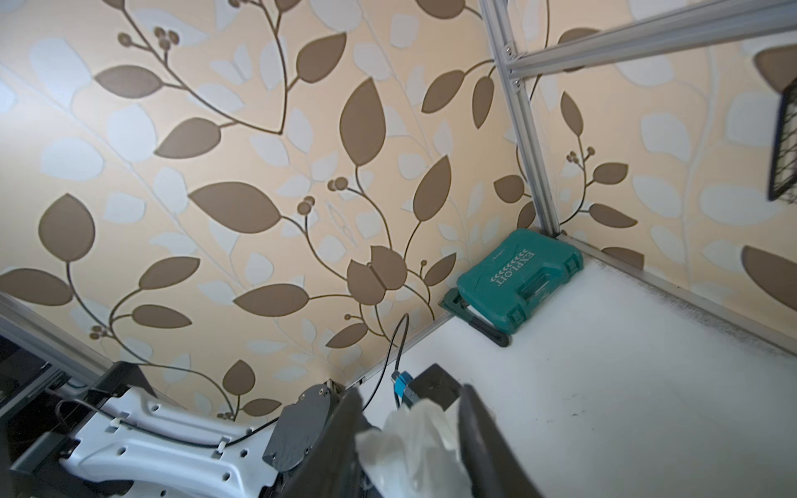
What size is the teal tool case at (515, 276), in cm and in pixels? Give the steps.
Actual span ≈ 24.3 cm
Edge pixels: (479, 312), (555, 239)
Span in the image = √((555 - 479)² + (312 - 239)²) = 105 px
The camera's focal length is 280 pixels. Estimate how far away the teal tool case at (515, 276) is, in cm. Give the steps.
Depth = focal length · actual span / span in the image = 280 · 24.3 / 105 = 64.8 cm
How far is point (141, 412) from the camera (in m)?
0.282
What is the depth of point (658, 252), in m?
0.524
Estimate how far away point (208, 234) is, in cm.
54.7
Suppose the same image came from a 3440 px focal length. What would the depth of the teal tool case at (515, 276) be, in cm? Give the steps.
Depth = focal length · actual span / span in the image = 3440 · 24.3 / 105 = 796.1 cm
